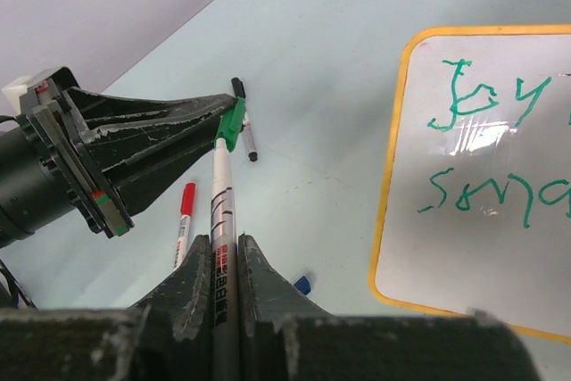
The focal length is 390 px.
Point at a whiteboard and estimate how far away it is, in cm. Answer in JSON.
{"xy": [489, 245], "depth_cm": 27.1}
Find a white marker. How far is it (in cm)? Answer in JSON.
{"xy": [187, 201], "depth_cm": 42.7}
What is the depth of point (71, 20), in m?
0.560
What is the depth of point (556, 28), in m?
0.227
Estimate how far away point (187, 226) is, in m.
0.412
